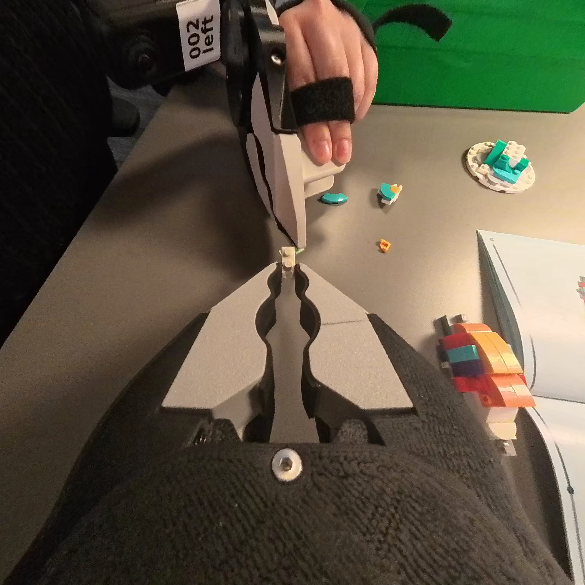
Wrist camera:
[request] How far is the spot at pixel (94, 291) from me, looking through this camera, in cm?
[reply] Around 16.7 centimeters
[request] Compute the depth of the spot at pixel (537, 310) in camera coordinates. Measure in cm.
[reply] Around 17.3 centimeters
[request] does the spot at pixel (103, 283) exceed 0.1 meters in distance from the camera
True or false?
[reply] True
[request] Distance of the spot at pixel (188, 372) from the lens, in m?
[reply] Around 0.074 meters
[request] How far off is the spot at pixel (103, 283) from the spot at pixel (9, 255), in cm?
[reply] Around 5.3 centimeters
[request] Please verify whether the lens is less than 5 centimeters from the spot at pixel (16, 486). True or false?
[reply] False
